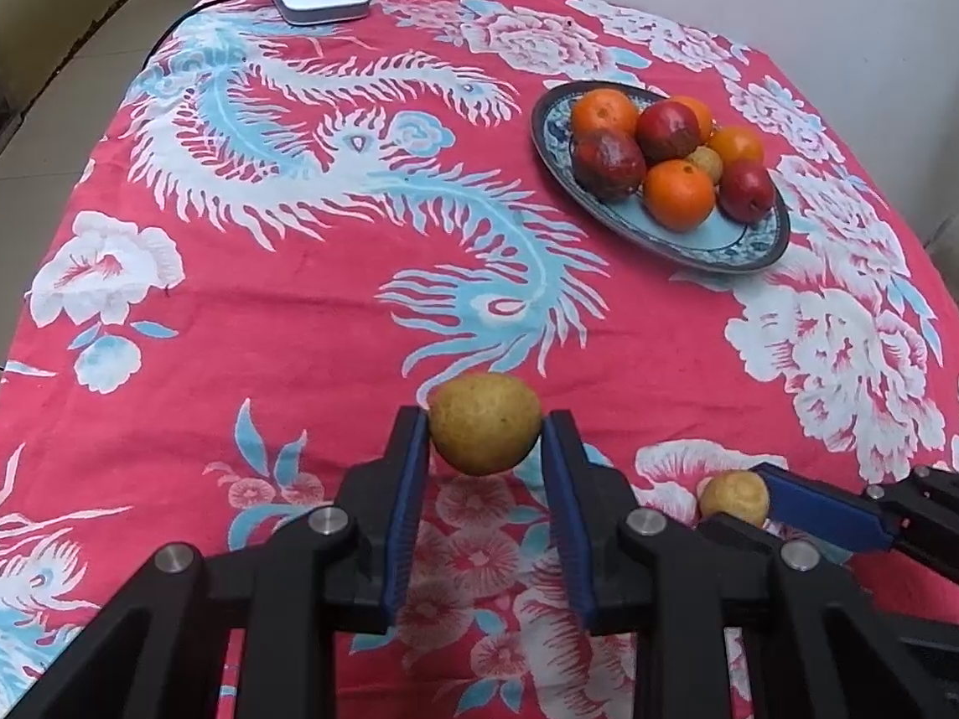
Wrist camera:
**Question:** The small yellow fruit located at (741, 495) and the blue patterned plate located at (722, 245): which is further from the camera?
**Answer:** The blue patterned plate is the farther one.

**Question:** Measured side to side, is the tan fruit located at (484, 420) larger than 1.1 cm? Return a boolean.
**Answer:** true

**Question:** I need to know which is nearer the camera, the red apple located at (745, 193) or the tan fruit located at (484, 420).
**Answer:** Closer: the tan fruit

